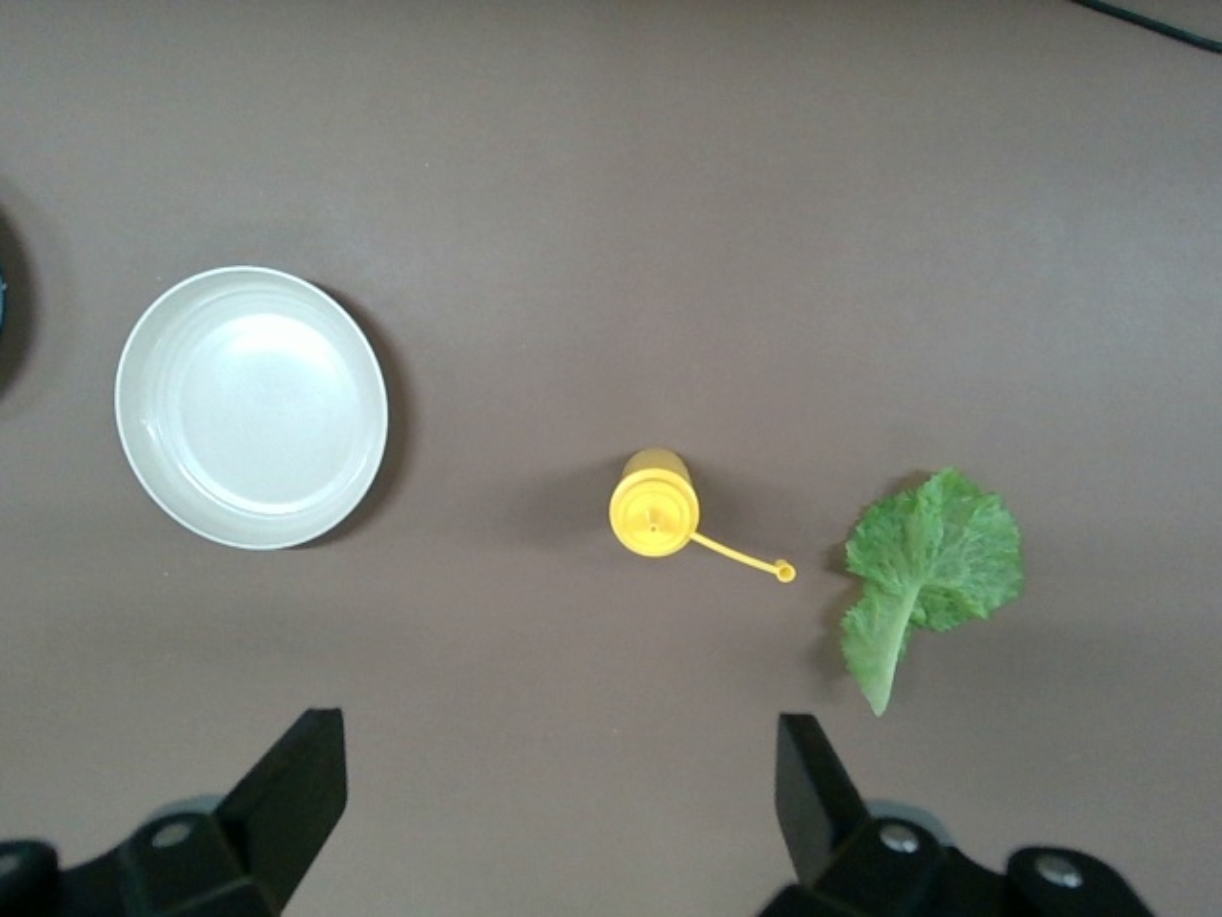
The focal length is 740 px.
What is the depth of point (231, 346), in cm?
53.0
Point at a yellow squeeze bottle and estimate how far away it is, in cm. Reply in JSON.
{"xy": [655, 503], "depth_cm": 37.7}
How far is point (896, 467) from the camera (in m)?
0.519
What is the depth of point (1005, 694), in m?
0.534
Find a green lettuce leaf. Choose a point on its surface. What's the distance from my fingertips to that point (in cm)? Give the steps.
Where the fingertips would meet: at (567, 730), depth ~ 16.4 cm
Green lettuce leaf: at (932, 568), depth ~ 50.2 cm
Forward = object depth - fingertip depth = 50.2 - 16.4 = 33.8 cm
Right of the fingertips ~ 22.7 cm
Down from the fingertips ~ 1.3 cm
Straight-line distance = sqrt(forward**2 + right**2 + down**2) = sqrt(33.8**2 + 22.7**2 + 1.3**2) = 40.7 cm
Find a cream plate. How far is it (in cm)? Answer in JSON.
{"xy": [252, 405], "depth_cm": 53.5}
